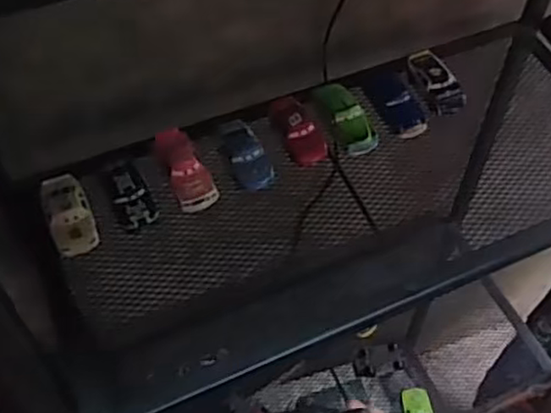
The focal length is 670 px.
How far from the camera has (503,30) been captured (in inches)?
30.05

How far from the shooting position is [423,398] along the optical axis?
0.858 metres

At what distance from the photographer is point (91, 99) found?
63.2 cm

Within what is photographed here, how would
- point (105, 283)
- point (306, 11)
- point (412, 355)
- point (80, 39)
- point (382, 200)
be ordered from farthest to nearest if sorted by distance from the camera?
point (412, 355)
point (382, 200)
point (105, 283)
point (306, 11)
point (80, 39)

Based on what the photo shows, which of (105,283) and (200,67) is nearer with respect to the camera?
(200,67)

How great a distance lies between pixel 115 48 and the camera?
607 millimetres

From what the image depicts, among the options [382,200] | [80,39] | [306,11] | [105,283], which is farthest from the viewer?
[382,200]

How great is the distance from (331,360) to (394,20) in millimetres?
704

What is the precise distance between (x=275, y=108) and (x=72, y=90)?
0.604 feet

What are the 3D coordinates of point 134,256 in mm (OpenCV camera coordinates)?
(-175, 62, 841)

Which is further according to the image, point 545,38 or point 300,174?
point 300,174

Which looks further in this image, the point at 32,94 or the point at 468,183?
the point at 468,183

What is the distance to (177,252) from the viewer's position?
87.4 cm

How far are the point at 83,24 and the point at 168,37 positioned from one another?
0.269ft

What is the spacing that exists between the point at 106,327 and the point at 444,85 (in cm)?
54.3

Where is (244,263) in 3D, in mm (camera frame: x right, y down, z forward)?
(-43, 79, 938)

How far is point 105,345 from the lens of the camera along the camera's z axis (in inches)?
36.21

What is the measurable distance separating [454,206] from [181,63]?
0.534 meters

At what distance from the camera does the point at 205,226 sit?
0.868m

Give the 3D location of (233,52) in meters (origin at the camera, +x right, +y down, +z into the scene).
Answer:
(-0.042, -0.151, 0.667)

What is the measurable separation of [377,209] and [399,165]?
6.9 cm

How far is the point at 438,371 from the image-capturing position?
165.1 centimetres

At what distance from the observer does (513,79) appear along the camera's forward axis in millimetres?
810
